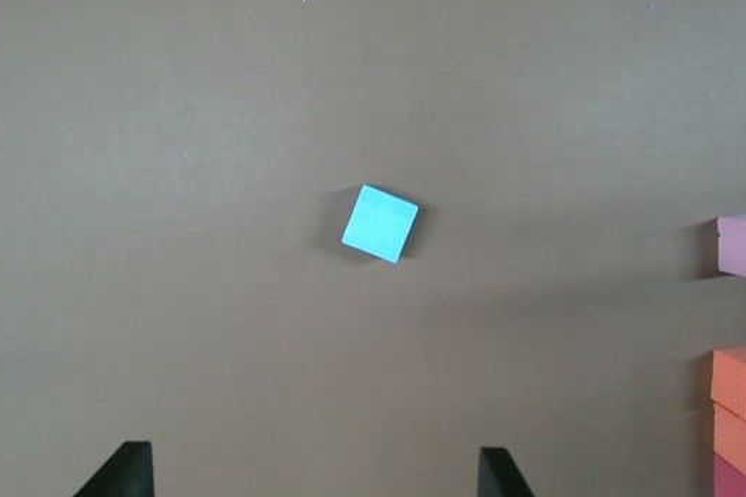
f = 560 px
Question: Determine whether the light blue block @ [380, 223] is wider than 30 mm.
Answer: yes

